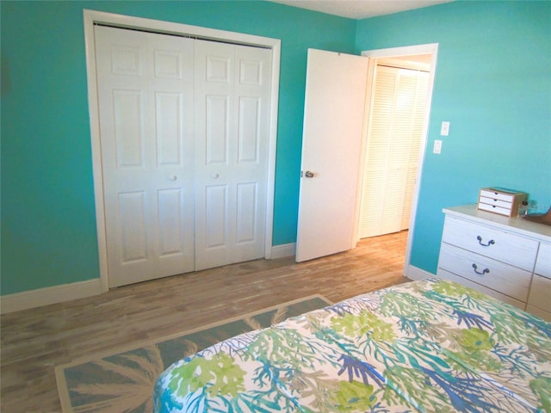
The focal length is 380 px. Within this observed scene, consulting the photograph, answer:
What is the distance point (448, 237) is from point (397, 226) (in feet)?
7.18

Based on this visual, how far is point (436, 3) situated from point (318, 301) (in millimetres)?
2573

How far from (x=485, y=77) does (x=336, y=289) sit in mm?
2015

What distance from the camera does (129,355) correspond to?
2.28m

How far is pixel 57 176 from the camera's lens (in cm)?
267

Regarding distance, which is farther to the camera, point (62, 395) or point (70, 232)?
point (70, 232)

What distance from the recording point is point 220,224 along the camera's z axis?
350 centimetres

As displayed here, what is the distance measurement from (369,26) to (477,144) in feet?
5.32

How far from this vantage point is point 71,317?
8.70 ft

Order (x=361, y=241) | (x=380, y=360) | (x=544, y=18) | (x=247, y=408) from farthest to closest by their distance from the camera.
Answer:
(x=361, y=241) > (x=544, y=18) > (x=380, y=360) > (x=247, y=408)

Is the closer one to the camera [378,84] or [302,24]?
[302,24]

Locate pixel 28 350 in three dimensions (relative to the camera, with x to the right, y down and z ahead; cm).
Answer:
(-148, 86, 230)

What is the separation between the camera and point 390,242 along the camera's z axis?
454 centimetres

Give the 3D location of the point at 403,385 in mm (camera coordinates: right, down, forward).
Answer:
(412, 576, 1235)

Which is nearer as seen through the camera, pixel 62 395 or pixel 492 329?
pixel 492 329

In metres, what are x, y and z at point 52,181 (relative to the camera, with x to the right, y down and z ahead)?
(-1.55, -0.17, 2.66)

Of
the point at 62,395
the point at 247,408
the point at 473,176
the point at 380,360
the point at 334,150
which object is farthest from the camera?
the point at 334,150

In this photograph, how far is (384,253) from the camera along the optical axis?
415cm

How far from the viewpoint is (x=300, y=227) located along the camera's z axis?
368 centimetres

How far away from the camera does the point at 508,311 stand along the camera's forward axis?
66.8 inches

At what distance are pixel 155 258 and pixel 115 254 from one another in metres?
0.32

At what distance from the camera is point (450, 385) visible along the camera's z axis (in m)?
1.25

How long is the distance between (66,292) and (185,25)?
7.22 feet
